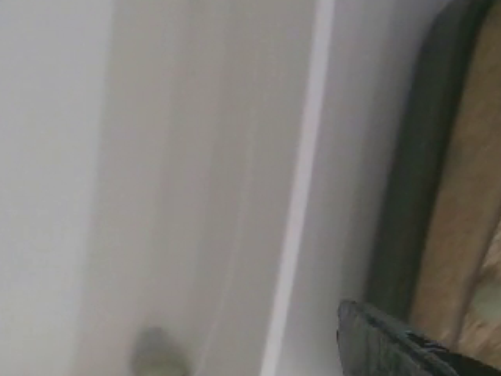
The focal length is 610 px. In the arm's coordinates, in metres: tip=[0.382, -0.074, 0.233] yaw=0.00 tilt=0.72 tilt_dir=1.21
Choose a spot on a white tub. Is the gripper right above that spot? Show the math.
White tub: pixel (10, 90)
Spot straight below the gripper: (50, 200)
Offset right in the picture ≈ -0.019 m
Offset up in the picture ≈ 0.062 m
Picture right, in the arm's axes = (cos(yaw), sin(yaw)) = (cos(0.00), sin(0.00)) = (1.000, 0.000)
Picture up, in the arm's axes = (-sin(yaw), cos(yaw)) = (0.000, 1.000)
Move = offset right · picture right + offset up · picture up = -0.019 · (1.000, 0.000) + 0.062 · (0.000, 1.000) = (-0.019, 0.062) m
New position = tip + move = (0.382, -0.074) + (-0.019, 0.062) = (0.363, -0.012) m
Length of the move = √((-0.019)² + 0.062²) = 0.065 m
Lined up (within 0.02 m)? 0.065 ≥ 0.02, so no
